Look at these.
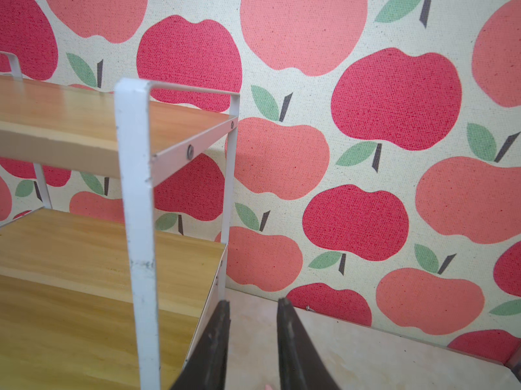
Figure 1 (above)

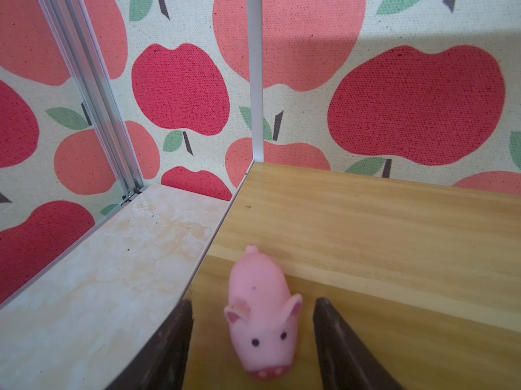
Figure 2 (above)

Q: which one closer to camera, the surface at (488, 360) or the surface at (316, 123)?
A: The surface at (488, 360).
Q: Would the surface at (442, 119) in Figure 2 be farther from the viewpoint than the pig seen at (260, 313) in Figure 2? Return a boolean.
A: True
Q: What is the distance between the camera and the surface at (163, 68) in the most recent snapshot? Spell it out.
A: Thirty-four centimetres.
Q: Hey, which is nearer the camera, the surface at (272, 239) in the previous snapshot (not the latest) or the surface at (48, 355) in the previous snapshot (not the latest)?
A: The surface at (48, 355) in the previous snapshot (not the latest).
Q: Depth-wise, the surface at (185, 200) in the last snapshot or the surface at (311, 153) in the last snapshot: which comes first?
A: The surface at (311, 153) in the last snapshot.
